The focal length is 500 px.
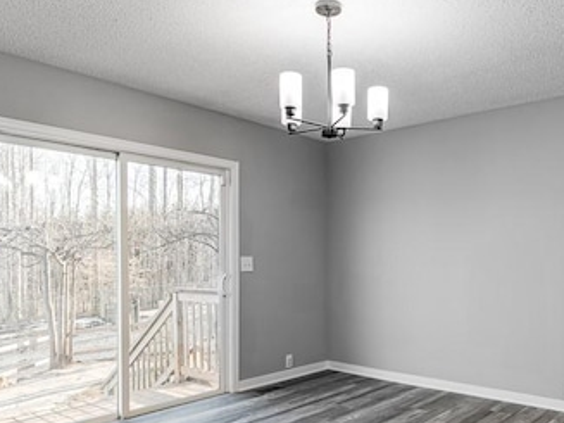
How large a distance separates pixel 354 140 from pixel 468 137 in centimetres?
134

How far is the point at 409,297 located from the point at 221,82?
2709mm

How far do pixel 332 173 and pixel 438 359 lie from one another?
241 cm

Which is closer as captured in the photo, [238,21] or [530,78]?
[238,21]

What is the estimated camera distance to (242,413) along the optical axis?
4.12 m

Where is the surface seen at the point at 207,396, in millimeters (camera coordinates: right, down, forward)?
(-658, 1706, 4644)

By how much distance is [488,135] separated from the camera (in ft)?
14.8

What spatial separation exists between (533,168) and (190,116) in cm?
304

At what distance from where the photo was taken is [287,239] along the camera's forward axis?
5.43 meters

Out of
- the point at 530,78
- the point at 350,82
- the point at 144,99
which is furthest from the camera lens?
the point at 144,99

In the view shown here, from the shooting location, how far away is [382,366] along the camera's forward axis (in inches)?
203

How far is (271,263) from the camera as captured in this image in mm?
5258

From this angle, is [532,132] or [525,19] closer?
[525,19]

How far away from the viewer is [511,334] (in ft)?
13.7

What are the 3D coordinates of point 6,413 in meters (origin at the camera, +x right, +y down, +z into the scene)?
(-1.86, 1.40, 3.67)

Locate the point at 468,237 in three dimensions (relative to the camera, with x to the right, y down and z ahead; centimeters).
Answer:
(177, 25, 457)

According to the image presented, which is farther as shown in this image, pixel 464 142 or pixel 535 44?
pixel 464 142

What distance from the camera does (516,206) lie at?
426 cm

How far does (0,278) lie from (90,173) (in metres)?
0.98

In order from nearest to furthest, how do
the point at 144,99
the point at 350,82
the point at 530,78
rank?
the point at 350,82 → the point at 530,78 → the point at 144,99

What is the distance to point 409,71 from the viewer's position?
12.1 feet

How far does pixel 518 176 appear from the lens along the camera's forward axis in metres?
4.28

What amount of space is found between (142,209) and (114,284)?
65cm
